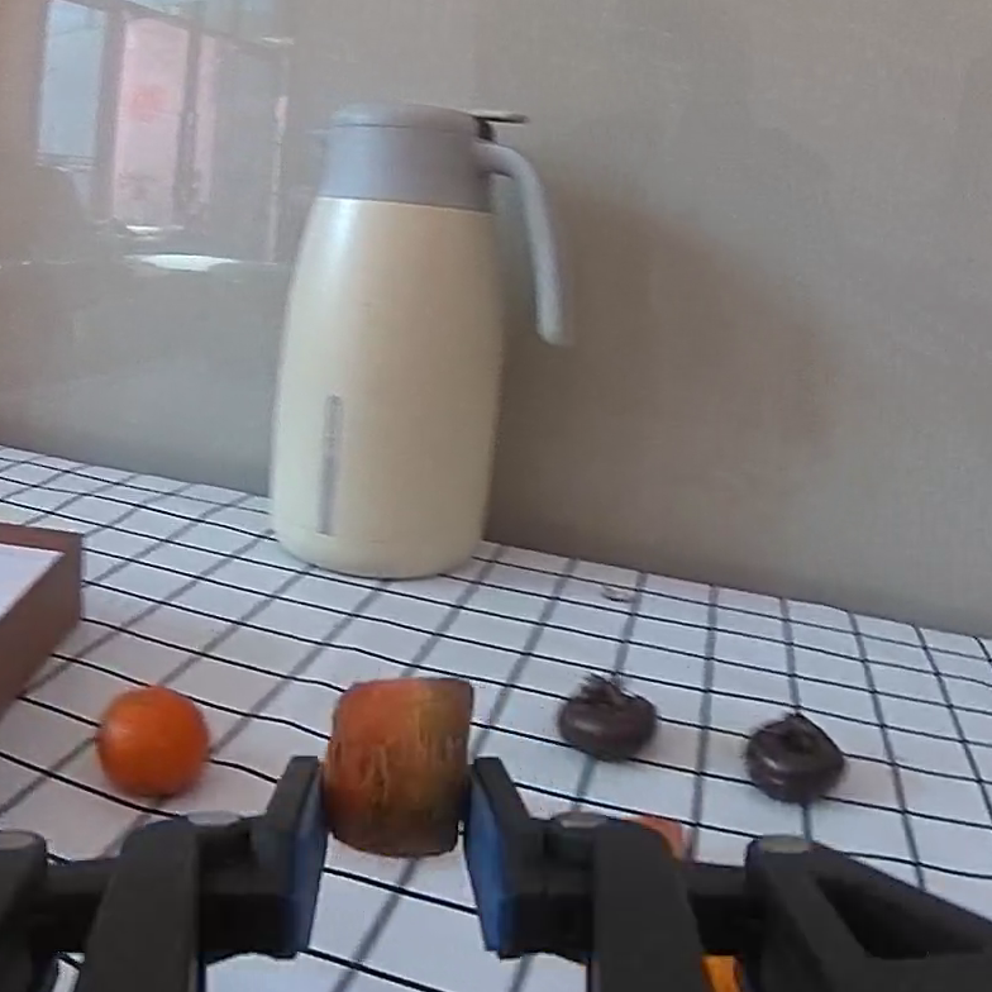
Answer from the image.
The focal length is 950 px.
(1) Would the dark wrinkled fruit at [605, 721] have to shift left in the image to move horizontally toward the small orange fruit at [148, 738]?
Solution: yes
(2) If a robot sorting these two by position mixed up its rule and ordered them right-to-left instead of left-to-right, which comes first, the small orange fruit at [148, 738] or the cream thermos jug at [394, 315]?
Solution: the cream thermos jug
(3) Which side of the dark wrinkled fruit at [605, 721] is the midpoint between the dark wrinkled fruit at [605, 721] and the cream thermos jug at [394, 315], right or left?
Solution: left
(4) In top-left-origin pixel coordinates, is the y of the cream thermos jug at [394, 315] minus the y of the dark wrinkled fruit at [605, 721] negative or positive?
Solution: negative
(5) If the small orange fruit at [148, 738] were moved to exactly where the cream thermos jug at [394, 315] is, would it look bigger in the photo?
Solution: no
